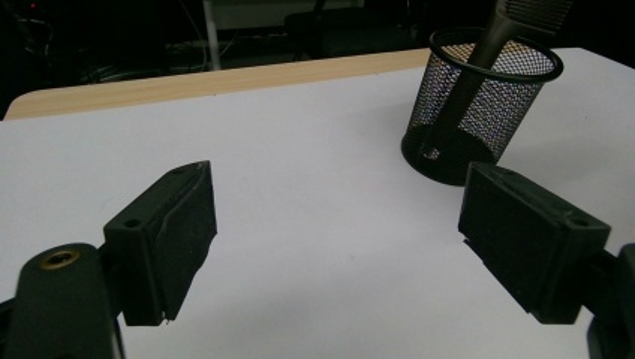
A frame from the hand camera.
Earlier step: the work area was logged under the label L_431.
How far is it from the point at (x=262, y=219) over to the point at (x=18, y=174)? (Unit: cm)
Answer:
18.7
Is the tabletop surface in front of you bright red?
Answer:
No, the tabletop surface is white or pale grey.
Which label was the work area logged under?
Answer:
L_431
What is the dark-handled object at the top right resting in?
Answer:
It is resting in a black mesh holder.
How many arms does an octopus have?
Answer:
An octopus has eight arms.
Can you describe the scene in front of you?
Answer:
Your two black gripper fingers are open above a pale tabletop with a light wood-coloured strip along its far side. A black mesh container holding a dark object with a handle stands toward the right. The background beyond the table is dark.
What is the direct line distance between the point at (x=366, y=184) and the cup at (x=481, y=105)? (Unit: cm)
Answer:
10.0
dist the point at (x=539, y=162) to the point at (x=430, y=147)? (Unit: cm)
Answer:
12.4
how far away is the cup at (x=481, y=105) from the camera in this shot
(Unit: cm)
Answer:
22.0
